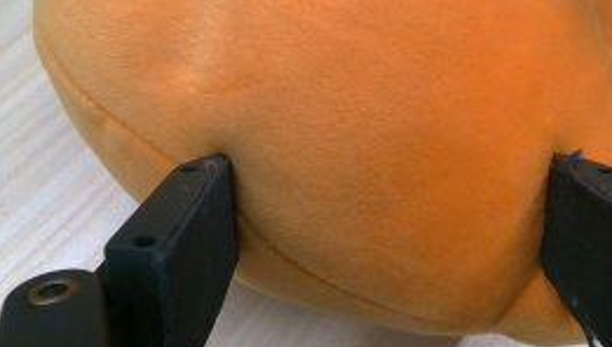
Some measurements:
- Let me know the depth of the point at (x=505, y=245). Round it. Tell me briefly.
- The point at (x=505, y=245) sits about 8 centimeters away.
- Is the point at (x=589, y=247) nearer than 17 centimeters to the camera or not? Yes or no?
- yes
- How far is the point at (x=76, y=41) from me, looking through this camera? Round it. Tell me briefly.
- 9 centimeters, roughly.
- How far is the point at (x=533, y=188) from me, looking through this camera? Round it. Tell me briefly.
- Looks like 8 centimeters.
- What distance separates the point at (x=566, y=308) from the camera? Round it. Tell me briefly.
- Roughly 9 centimeters.
